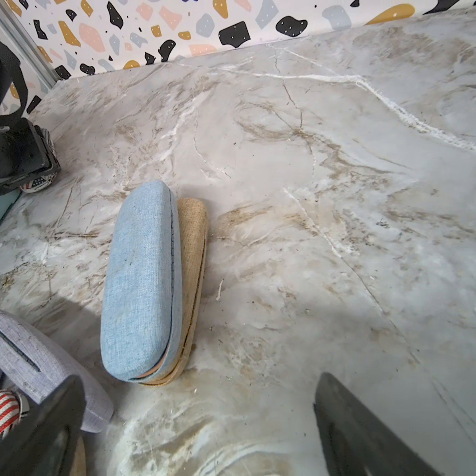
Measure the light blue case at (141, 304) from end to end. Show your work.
True size: about 15.3 cm
Edges: (138, 381), (148, 182)
Apparent size = sqrt((148 - 138)^2 + (381 - 182)^2) = 199 px
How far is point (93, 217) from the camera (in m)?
0.354
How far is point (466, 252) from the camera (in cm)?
18.8
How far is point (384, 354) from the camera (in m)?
0.175
